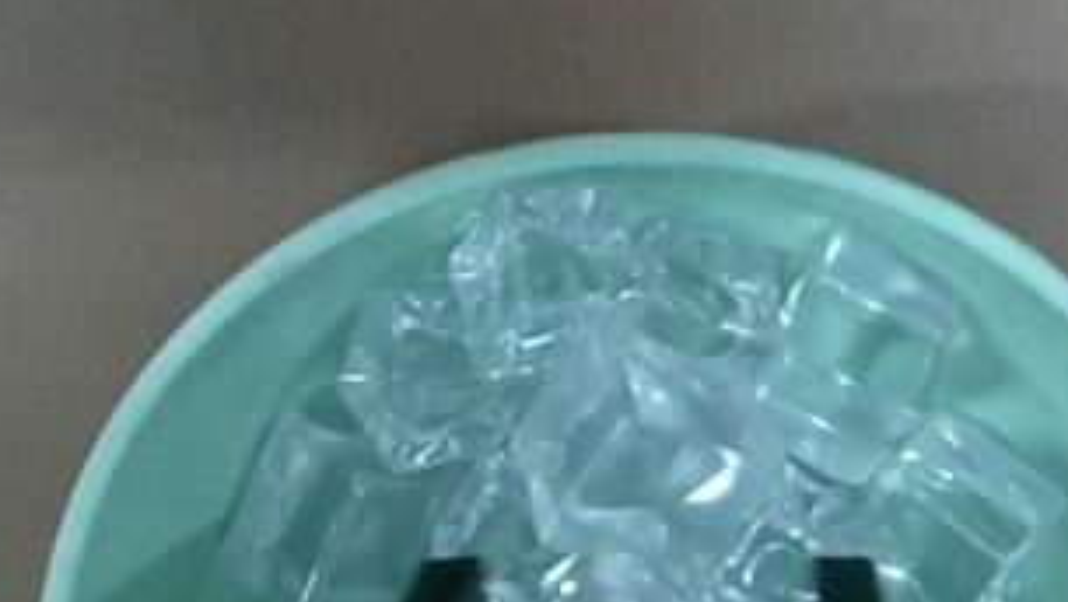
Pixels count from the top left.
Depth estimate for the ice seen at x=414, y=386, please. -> 169 millimeters.
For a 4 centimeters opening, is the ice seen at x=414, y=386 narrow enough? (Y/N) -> Y.
